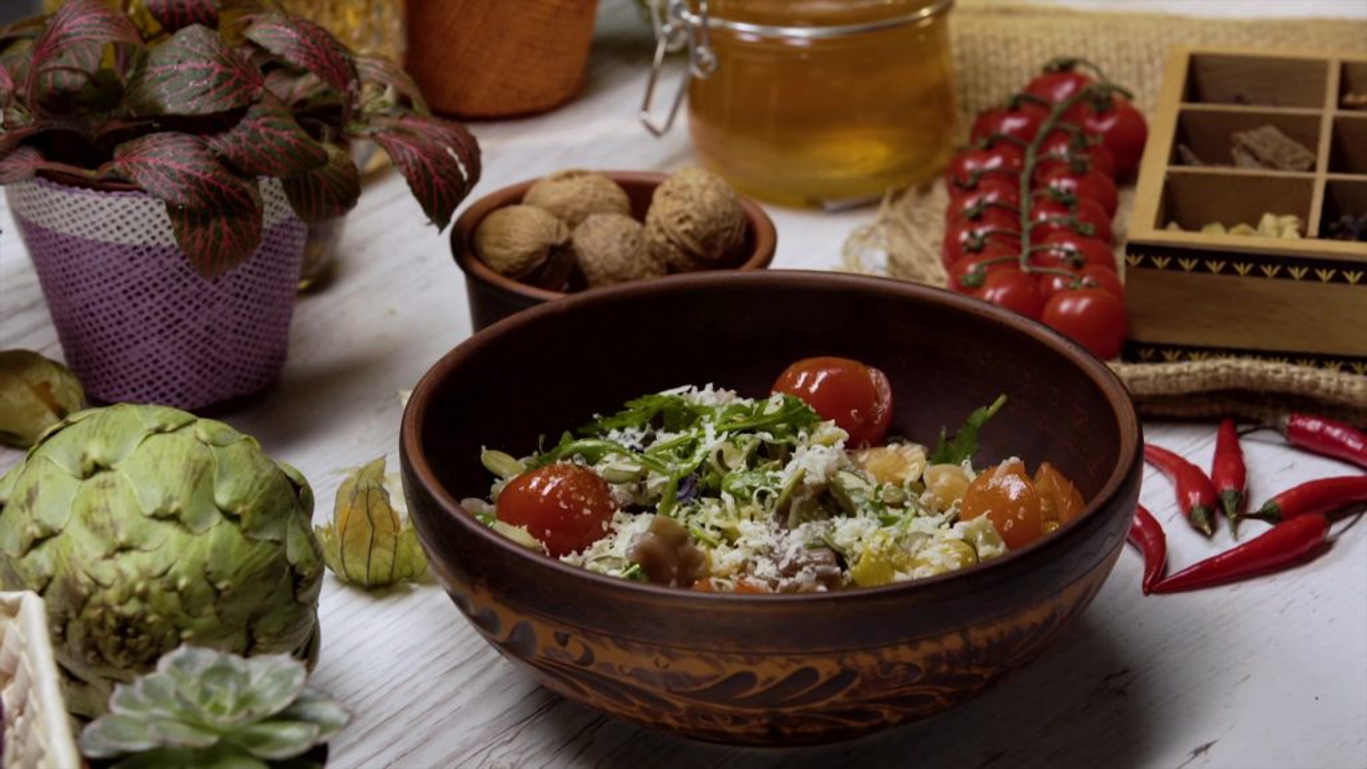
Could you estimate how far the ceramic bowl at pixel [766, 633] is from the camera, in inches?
Approx. 25.5 in
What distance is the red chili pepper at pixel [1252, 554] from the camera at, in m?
Approx. 0.808 m
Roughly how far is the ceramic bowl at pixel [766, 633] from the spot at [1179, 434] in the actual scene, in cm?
Approx. 29.0 cm
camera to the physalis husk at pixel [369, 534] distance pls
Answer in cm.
Approx. 79.0 cm
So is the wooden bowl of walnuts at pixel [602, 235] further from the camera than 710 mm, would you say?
Yes
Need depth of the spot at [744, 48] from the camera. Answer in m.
Approx. 1.045 m
